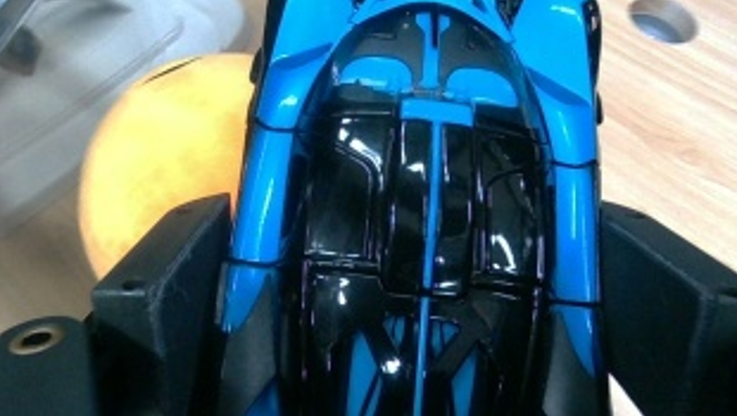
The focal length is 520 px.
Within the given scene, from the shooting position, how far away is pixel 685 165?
1.065 feet

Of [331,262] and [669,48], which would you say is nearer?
[331,262]

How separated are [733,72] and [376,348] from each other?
0.40 metres

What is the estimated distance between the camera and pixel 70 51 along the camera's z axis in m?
0.32

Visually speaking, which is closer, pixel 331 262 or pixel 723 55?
pixel 331 262

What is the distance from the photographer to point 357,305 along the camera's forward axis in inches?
3.10

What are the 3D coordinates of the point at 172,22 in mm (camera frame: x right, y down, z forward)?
(-133, -125, 343)

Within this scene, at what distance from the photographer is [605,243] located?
8.6cm

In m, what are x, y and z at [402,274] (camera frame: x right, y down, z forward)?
(0.005, 0.010, 0.079)

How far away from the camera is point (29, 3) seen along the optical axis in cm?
20.5

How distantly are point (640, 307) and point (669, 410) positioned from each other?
0.56 inches

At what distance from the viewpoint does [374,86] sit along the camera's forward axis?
8.8 cm

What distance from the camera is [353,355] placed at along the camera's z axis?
77mm

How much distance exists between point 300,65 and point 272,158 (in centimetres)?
1.8

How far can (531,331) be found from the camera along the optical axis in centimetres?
8.0

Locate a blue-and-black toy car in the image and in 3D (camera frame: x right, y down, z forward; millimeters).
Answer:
[417, 196], at (8, -2, 81)

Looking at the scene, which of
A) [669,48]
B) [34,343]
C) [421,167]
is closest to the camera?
[34,343]

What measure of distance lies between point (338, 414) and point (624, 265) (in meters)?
0.05
